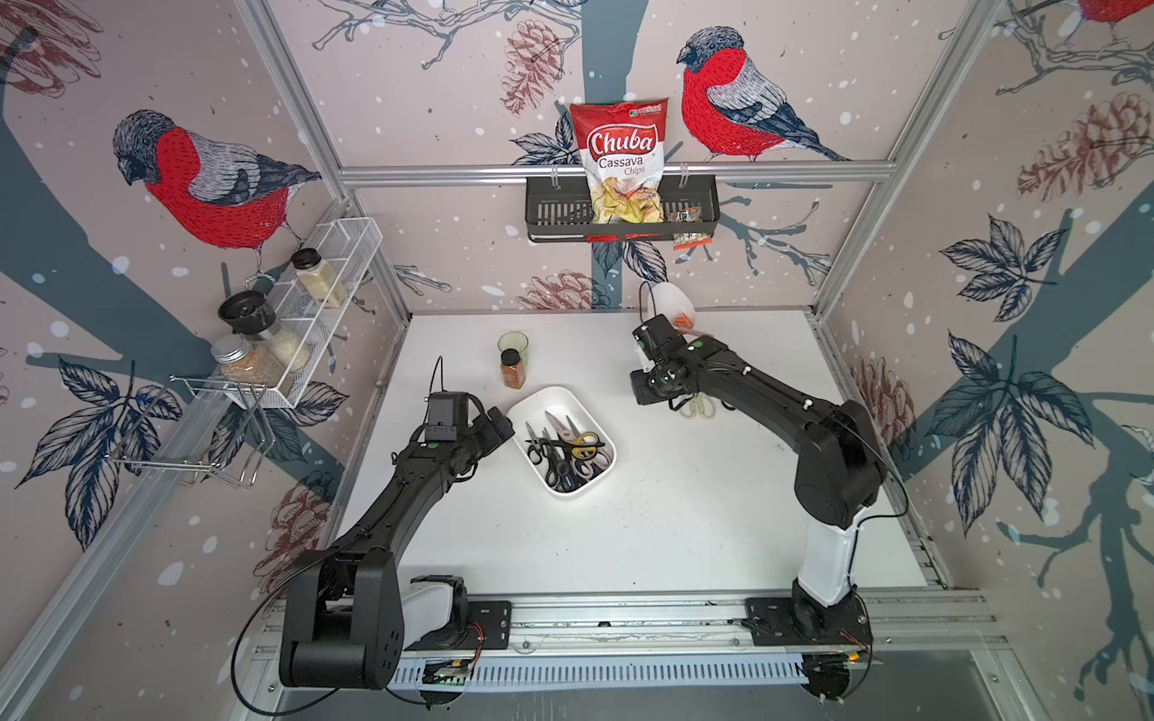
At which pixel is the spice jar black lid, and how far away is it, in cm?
(317, 274), 74.4 cm
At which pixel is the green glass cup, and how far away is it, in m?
(511, 340), 1.097 m
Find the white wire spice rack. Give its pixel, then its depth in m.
(308, 309), 0.806 m
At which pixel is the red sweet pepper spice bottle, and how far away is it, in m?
(513, 368), 1.017 m
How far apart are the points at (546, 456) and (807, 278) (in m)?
0.87
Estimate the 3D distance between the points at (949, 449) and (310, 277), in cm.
121.2
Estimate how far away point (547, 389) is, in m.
0.99
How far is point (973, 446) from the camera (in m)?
0.79
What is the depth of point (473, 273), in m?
1.19
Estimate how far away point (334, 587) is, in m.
0.45
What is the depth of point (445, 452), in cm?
62.9
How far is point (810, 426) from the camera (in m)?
0.51
